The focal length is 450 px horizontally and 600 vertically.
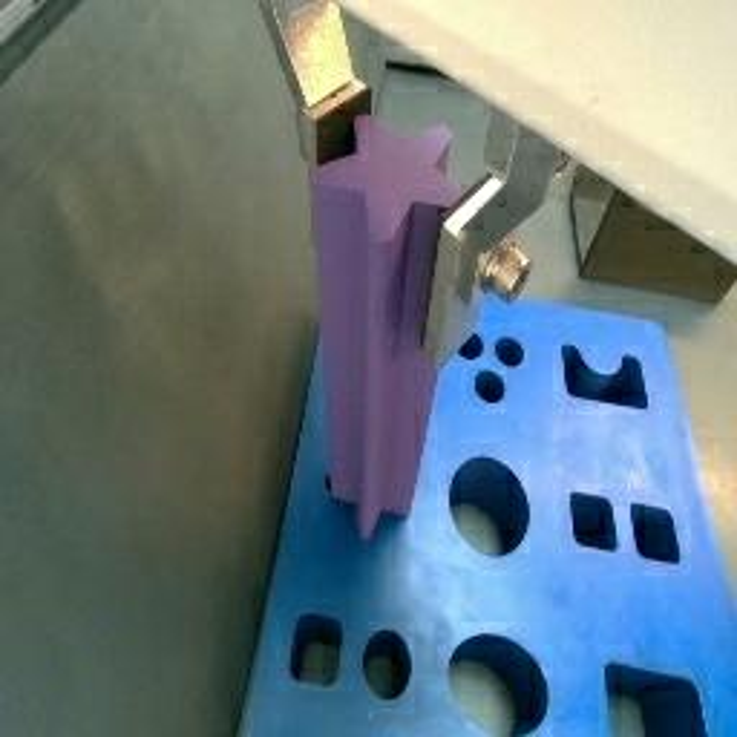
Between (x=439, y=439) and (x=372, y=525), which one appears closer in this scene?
(x=372, y=525)

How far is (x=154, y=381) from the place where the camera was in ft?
0.766

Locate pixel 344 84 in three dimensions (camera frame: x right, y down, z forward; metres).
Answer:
(-0.005, -0.062, 0.130)

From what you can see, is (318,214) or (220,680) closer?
(318,214)

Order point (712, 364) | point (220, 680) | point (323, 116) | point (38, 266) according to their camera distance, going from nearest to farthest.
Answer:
point (323, 116)
point (38, 266)
point (220, 680)
point (712, 364)

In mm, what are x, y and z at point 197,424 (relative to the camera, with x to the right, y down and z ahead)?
(-89, 22, 248)

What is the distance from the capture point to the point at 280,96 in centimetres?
36.1

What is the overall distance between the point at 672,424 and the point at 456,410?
13.1 centimetres

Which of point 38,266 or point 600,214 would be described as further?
point 600,214

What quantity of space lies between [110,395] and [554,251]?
0.362 m

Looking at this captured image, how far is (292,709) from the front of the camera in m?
0.197

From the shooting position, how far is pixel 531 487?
248 millimetres

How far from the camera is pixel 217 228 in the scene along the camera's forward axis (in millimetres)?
286

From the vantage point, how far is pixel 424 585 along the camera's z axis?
223 millimetres

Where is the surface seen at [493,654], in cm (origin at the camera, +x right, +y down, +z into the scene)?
(6.8, 10.8, 22.8)

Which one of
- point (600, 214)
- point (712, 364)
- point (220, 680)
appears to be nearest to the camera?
point (220, 680)

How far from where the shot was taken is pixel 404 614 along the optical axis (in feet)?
0.711

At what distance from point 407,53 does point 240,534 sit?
1.499 feet

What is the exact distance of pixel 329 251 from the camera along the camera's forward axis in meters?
0.135

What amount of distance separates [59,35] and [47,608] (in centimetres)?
21.2

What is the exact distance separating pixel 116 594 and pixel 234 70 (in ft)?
0.889

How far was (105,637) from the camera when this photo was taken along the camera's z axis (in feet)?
0.633
